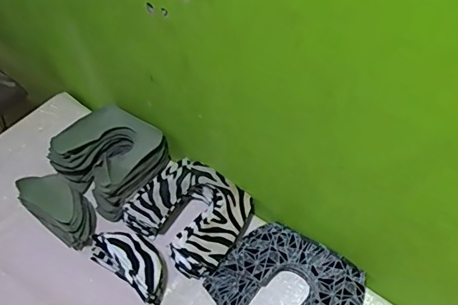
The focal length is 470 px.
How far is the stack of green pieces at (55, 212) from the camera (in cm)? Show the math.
Edges: (19, 178), (89, 244)
Actual span ≈ 13.9 cm
Span in pixels = √((89 − 19)² + (244 − 178)²) = 96 px
Depth = focal length × actual span / span in pixels = 470 × 13.9 / 96 = 68.1 cm
